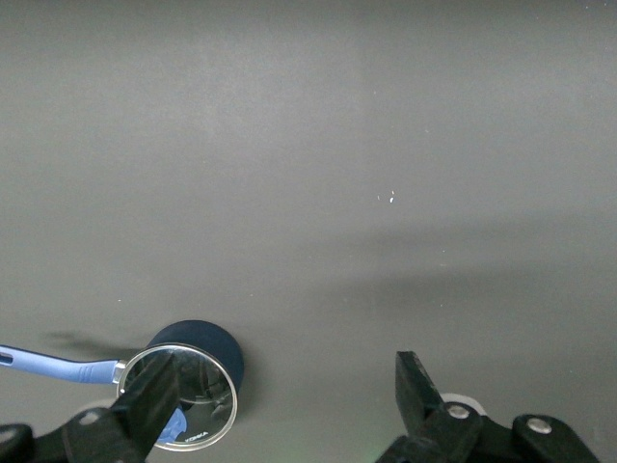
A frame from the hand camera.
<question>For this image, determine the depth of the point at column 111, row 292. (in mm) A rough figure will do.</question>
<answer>582</answer>
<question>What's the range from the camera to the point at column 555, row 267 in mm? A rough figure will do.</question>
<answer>556</answer>
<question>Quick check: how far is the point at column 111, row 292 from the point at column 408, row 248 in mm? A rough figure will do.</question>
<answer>463</answer>
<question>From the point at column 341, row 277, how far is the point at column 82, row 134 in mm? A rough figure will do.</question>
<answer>428</answer>
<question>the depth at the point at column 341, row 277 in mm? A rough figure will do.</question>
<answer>567</answer>
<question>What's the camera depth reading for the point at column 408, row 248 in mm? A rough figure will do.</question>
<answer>555</answer>
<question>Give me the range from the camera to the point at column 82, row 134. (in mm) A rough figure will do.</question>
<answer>527</answer>
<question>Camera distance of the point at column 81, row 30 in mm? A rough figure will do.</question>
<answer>496</answer>
